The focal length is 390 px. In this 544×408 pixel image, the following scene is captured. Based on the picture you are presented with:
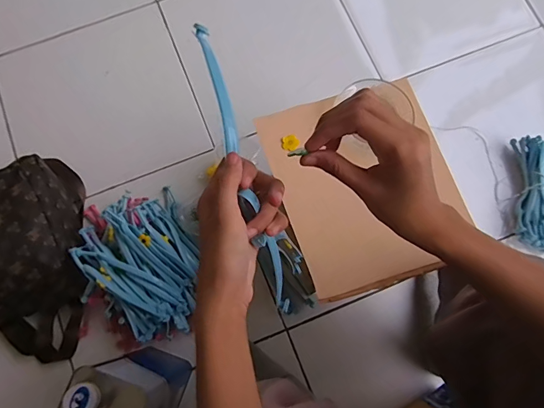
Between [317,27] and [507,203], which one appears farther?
[317,27]

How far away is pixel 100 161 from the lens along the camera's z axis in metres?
0.821

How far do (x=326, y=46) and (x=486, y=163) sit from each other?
437mm

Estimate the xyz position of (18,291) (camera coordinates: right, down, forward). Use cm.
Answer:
(-42.5, 14.8, 66.9)

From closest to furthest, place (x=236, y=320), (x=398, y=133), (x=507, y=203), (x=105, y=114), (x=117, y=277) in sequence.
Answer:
(x=398, y=133), (x=236, y=320), (x=117, y=277), (x=507, y=203), (x=105, y=114)

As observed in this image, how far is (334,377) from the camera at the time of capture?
0.705m

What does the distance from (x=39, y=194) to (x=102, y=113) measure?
24.9cm

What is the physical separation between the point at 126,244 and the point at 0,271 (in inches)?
7.63

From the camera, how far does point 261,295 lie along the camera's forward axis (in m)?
0.747

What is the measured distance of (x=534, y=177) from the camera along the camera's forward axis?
730 millimetres

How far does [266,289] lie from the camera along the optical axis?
0.748 m

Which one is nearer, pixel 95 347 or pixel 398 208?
pixel 398 208

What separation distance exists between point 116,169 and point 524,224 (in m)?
0.809

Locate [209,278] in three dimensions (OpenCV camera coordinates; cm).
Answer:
(-4.4, 5.3, 28.0)

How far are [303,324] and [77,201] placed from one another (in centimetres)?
50.4

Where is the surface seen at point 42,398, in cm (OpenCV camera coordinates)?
(-51.8, 44.1, 89.2)

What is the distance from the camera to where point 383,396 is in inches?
27.07

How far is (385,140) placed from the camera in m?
0.254

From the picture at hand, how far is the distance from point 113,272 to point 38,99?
0.446 metres

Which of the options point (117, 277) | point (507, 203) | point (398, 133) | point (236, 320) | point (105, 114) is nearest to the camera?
point (398, 133)

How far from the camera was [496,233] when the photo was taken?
792 mm

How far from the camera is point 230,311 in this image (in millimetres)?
281
